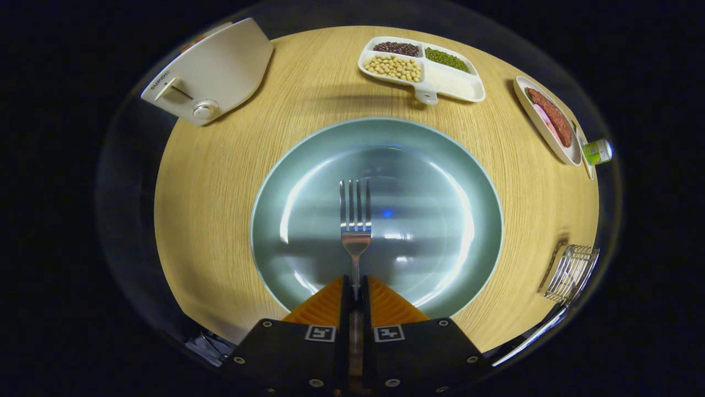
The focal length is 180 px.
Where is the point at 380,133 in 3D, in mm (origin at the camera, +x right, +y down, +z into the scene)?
(19, -67, 135)

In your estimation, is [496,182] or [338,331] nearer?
[338,331]

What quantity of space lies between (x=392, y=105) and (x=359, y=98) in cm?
3.7

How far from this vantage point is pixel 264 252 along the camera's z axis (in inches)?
5.44

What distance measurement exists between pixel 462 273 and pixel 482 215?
0.213 feet

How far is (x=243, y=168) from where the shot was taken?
17.0cm

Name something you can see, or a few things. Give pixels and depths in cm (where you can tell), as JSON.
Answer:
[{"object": "white appliance", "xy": [212, 71]}, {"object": "wire cutlery holder", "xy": [570, 273]}, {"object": "small green can", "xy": [597, 151]}, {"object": "white divided dish", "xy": [449, 83], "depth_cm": 14.9}, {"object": "pale blue-green plate", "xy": [440, 165], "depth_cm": 14.0}, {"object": "silver fork", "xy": [355, 220], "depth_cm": 15.0}]

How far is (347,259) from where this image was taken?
0.151 m

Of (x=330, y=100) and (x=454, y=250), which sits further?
(x=330, y=100)

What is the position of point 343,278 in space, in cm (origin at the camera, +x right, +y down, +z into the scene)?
(-1.1, 6.8, 13.6)

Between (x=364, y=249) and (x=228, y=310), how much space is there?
0.241m

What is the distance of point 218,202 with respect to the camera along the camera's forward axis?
17.1cm

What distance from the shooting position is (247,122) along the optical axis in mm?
173

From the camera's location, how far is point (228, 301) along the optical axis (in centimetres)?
16.9

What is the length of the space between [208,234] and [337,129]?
21.3 cm

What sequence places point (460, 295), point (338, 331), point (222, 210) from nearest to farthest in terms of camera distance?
point (338, 331)
point (460, 295)
point (222, 210)

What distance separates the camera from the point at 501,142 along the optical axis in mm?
150

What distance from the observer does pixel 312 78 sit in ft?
0.561
